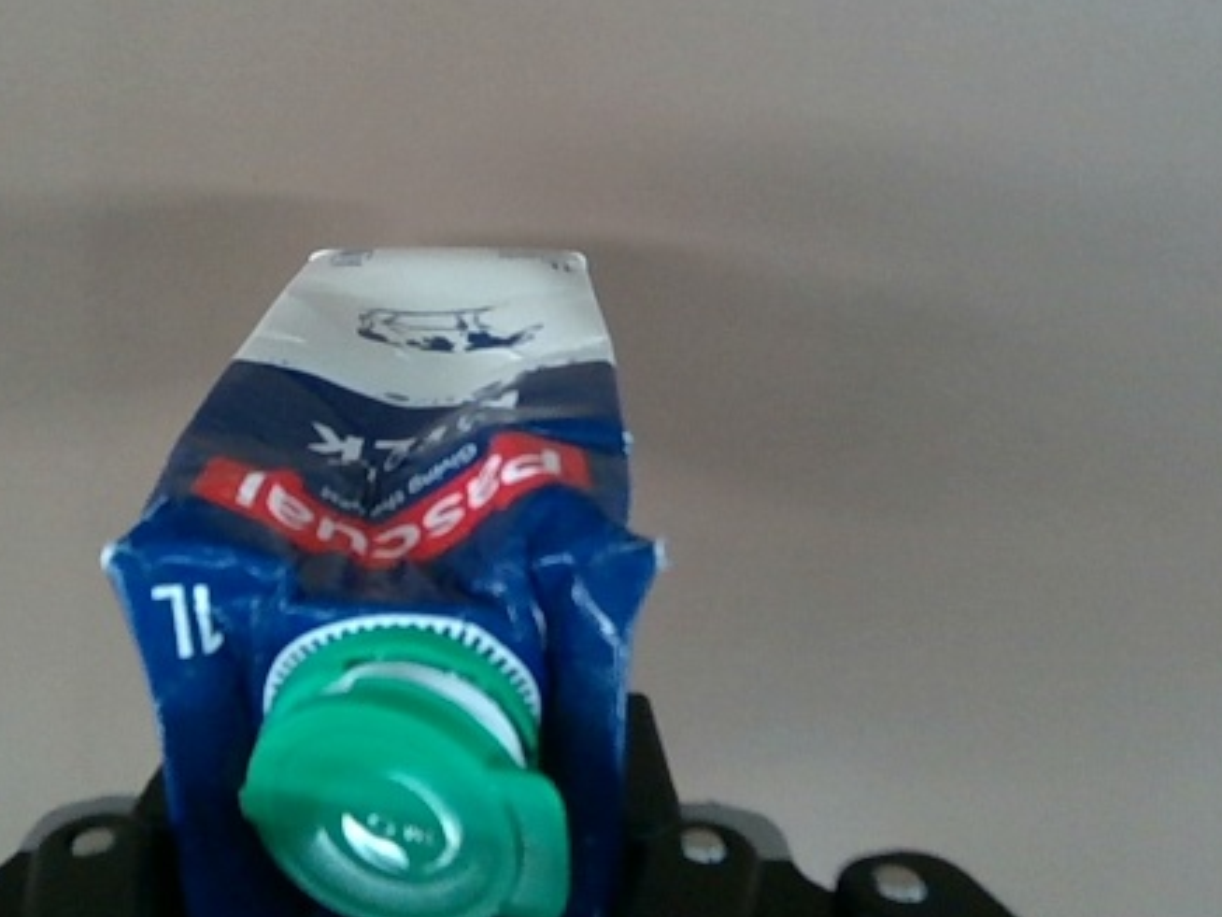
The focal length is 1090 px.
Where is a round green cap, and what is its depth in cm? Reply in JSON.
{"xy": [396, 795], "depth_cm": 10.8}
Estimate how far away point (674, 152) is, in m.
0.399
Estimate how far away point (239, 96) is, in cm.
38.0
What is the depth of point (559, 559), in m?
0.117
